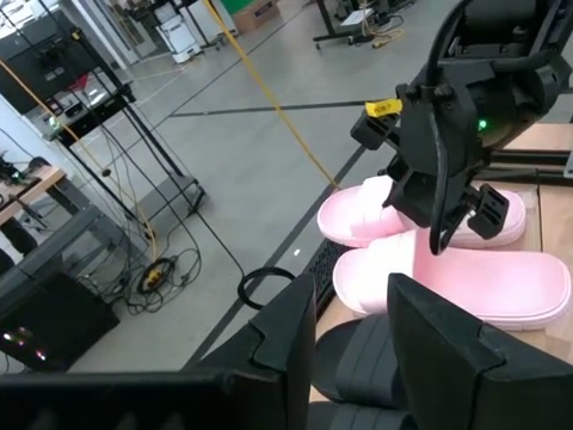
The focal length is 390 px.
For the fingers to line up with the inner pink slide near [507, 286], the hand should shift eighteen centimetres to the right.
The lateral offset of the strap near [367, 378] from the gripper fingertips is four centimetres to the right.
Measured along the approach axis, the fingertips are short of the strap near [367, 378] by seventeen centimetres.
